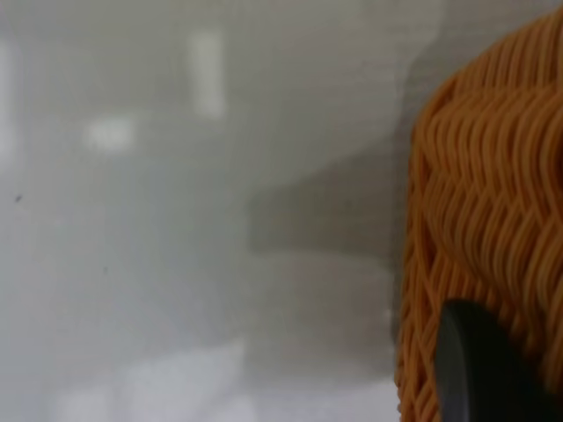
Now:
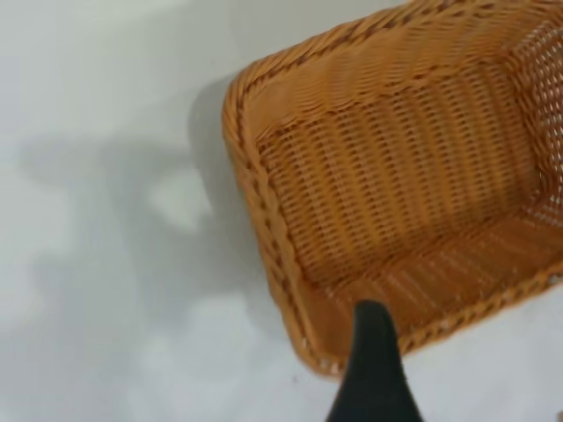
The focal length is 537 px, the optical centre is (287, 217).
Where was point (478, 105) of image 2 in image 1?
out of view
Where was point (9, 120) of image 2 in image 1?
out of view
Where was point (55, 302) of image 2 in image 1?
out of view
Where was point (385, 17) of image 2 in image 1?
out of view
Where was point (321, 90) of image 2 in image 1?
out of view
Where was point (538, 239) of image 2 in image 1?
out of view
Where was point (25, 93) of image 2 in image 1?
out of view
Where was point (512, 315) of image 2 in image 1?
out of view
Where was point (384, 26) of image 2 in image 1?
out of view
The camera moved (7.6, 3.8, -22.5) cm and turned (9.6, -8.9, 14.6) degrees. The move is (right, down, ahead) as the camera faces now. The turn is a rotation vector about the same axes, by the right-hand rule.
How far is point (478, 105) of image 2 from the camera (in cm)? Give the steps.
In image 1: out of view, so can't triangulate
Estimated depth ≈ 43.9 cm
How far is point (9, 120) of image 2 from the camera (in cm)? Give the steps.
In image 1: out of view, so can't triangulate
Estimated depth ≈ 35.7 cm
